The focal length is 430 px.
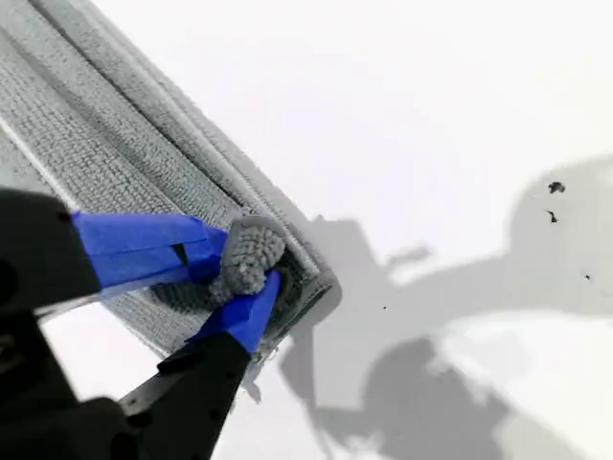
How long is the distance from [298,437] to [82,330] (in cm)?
13.0

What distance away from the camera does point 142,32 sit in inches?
6.08

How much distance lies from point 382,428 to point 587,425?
0.071 meters

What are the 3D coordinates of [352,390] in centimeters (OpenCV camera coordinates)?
(1.7, 6.3, 17.1)

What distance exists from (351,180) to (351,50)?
0.040m

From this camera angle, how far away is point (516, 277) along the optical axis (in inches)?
5.43

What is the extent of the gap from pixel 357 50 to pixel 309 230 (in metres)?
0.062

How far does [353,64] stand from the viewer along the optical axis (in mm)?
131

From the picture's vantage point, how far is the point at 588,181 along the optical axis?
0.403 ft

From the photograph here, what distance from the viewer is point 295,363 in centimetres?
17.6

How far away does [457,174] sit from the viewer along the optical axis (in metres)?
0.135

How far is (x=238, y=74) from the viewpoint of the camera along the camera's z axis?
147 millimetres

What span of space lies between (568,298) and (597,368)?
0.026 m

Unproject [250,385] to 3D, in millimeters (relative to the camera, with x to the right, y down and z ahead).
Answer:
(-26, 67, 187)

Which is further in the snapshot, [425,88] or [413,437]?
[413,437]

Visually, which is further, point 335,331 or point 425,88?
point 335,331

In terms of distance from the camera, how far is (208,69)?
0.150 m

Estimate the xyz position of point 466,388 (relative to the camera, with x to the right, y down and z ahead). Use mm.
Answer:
(56, 57, 155)

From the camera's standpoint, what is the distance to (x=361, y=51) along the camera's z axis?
129mm

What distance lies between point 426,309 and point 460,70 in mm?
79
